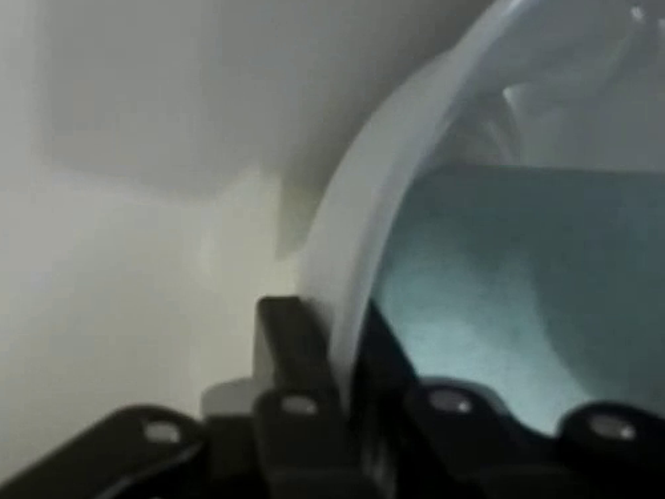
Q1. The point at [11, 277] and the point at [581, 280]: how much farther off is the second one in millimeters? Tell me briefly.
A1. 27 mm.

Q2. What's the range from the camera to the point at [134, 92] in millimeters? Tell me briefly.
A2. Roughly 158 mm.

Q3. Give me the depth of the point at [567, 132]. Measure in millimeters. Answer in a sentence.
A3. I'd say 227 mm.

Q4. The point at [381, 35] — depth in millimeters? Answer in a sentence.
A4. It's roughly 206 mm from the lens.

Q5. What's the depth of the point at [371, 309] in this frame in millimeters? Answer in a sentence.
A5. I'd say 165 mm.

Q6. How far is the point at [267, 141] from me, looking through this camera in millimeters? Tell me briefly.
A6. About 186 mm from the camera.

